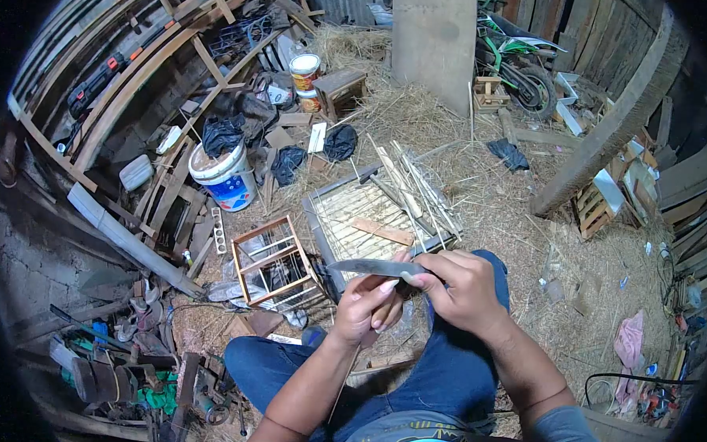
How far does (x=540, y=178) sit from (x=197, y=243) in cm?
189.1

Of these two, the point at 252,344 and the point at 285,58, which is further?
the point at 285,58

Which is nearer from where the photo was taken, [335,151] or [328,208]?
[328,208]

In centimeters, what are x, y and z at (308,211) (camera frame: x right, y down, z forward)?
(-14.2, -2.9, 76.4)

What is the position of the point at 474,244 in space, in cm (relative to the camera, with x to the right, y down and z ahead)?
(52.2, 10.1, 95.7)

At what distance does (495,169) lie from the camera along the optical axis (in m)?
1.071

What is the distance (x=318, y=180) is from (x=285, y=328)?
0.722m

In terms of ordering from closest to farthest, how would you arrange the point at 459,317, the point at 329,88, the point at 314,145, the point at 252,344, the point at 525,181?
the point at 459,317 < the point at 252,344 < the point at 525,181 < the point at 329,88 < the point at 314,145

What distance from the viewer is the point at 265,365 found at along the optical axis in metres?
0.447

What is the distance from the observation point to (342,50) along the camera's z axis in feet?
5.163

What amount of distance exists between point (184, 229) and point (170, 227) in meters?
0.163

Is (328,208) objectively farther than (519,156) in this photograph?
No

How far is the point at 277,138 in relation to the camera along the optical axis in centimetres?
131.3

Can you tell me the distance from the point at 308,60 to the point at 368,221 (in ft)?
3.652

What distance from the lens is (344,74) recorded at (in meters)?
1.202

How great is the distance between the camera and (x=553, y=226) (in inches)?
33.74

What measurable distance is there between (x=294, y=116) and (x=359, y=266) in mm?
1454

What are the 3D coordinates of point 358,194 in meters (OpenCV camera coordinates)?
(0.015, -0.082, 0.759)

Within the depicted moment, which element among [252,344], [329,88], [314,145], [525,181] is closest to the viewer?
[252,344]

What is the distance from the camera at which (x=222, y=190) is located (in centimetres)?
104.9

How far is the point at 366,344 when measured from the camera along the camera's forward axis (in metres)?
0.317

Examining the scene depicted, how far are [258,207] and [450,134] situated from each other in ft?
3.714

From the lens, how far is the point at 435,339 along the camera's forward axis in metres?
0.460
